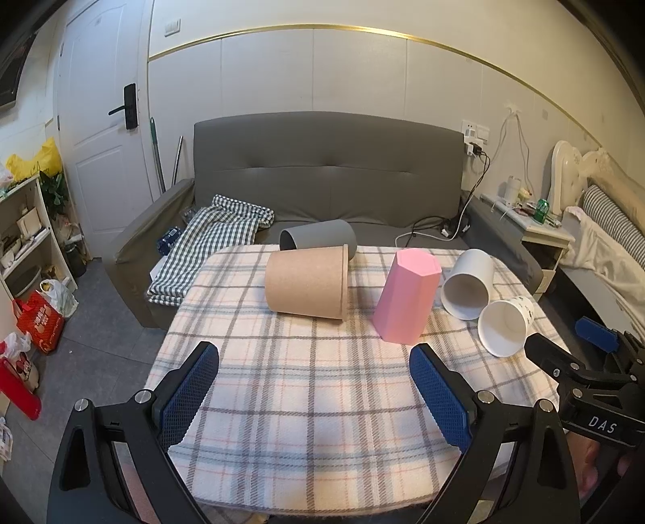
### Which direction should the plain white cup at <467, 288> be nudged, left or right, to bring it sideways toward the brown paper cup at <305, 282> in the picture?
left

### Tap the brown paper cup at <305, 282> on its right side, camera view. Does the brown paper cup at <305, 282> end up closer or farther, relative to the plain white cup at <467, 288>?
farther

